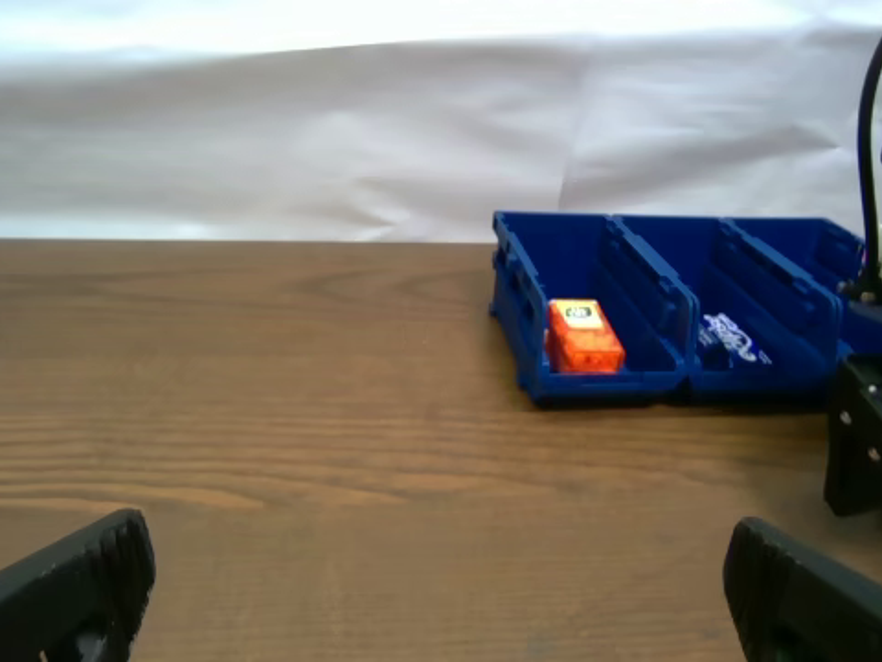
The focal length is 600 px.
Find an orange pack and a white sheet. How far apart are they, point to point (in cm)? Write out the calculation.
Orange pack: at (583, 348), depth ≈ 38.9 cm
White sheet: at (355, 120), depth ≈ 55.5 cm
Difference in the image plane ≈ 26.8 cm
Depth difference = 55.5 - 38.9 = 16.6 cm
Straight-line distance = √(difference in the image plane² + depth difference²) = √(26.8² + 16.6²) = 31.5 cm
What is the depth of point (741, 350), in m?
0.426
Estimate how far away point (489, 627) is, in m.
0.267
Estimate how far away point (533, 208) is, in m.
0.616
